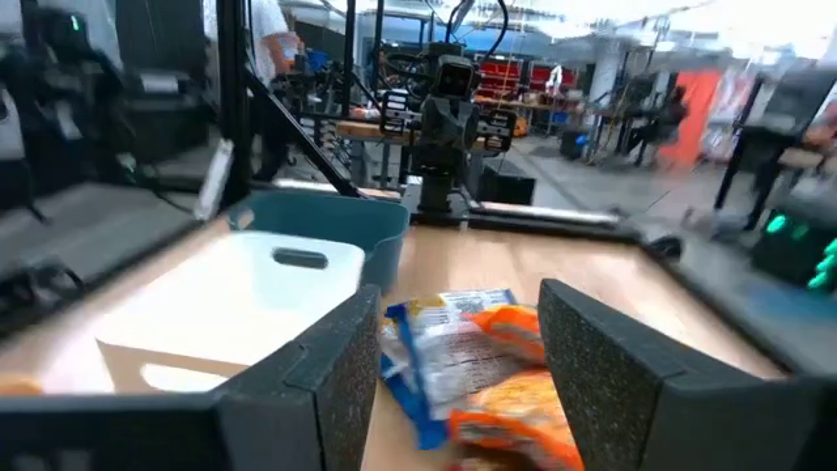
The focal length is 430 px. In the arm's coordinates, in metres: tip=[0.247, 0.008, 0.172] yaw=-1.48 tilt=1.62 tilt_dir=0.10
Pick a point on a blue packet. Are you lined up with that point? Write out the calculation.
Blue packet: pixel (451, 332)
Spot straight below the gripper: below the image
Error right in the image ≈ 0.031 m
Error up in the image ≈ 0.179 m
Image right, in the arm's axes = (cos(yaw), sin(yaw)) = (cos(-1.48), sin(-1.48)) = (0.091, -0.996)
Image up, in the arm's axes = (-sin(yaw), cos(yaw)) = (0.996, 0.091)
Move = error right × image right + error up × image up = 0.031 × (0.091, -0.996) + 0.179 × (0.996, 0.091) = (0.181, -0.015) m
Goal = tip + move = (0.247, 0.008) + (0.181, -0.015) = (0.428, -0.007) m
Distance to move = √(0.181² + (-0.015)²) = 0.182 m
Lined up (within 0.02 m)? 0.182 ≥ 0.02, so no
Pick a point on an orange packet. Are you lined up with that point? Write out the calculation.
Orange packet: pixel (523, 398)
Spot straight below the gripper: below the image
Error right in the image ≈ 0.072 m
Error up in the image ≈ 0.120 m
Image right, in the arm's axes = (cos(yaw), sin(yaw)) = (cos(-1.48), sin(-1.48)) = (0.091, -0.996)
Image up, in the arm's axes = (-sin(yaw), cos(yaw)) = (0.996, 0.091)
Move = error right × image right + error up × image up = 0.072 × (0.091, -0.996) + 0.120 × (0.996, 0.091) = (0.126, -0.061) m
Goal = tip + move = (0.247, 0.008) + (0.126, -0.061) = (0.373, -0.053) m
Distance to move = √(0.126² + (-0.061)²) = 0.140 m
Lined up (within 0.02 m)? 0.140 ≥ 0.02, so no
